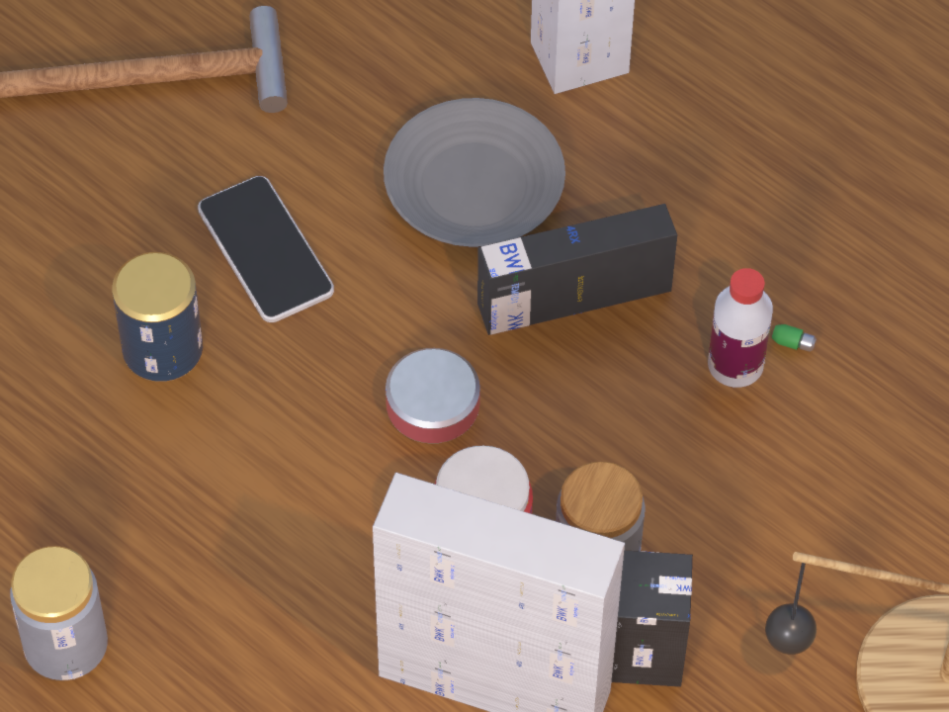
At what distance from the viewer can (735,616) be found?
278.1 centimetres

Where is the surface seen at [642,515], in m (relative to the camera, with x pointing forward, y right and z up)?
(2.745, 0.145, -0.138)

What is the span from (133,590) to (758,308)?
1.982 feet

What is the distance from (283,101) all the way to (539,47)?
254 millimetres

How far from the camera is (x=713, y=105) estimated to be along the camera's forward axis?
307.4 cm

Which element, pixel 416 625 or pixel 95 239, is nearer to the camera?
pixel 416 625

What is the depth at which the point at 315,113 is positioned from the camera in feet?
10.06

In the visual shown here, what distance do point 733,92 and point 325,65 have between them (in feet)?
1.30

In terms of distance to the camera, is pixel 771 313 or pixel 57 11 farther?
pixel 57 11

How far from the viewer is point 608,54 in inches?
120.33

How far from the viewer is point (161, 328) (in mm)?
2825

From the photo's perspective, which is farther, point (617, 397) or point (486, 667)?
point (617, 397)

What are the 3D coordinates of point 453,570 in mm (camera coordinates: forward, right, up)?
(2536, -17, -171)

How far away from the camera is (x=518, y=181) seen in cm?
302.0

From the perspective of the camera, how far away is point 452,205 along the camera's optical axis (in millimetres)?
3005

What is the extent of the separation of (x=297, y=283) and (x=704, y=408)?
0.40 m

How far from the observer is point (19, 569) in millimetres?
2665
